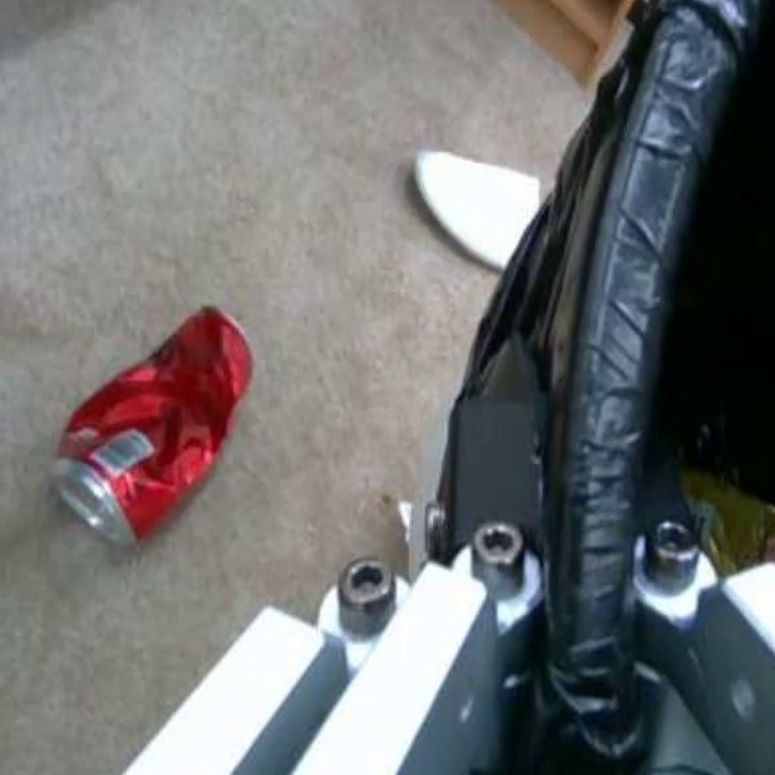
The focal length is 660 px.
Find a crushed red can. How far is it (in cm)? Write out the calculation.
Location: (154, 421)
Endpoints: (111, 379), (212, 468)
Apparent span = √((212 - 111)² + (468 - 379)²) = 135 px
Actual span ≈ 7.9 cm
Distance from the camera = focal length × actual span / apparent span = 660 × 7.9 / 135 = 38.6 cm
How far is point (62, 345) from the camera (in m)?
0.427
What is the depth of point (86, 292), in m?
0.454
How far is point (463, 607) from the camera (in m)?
0.081
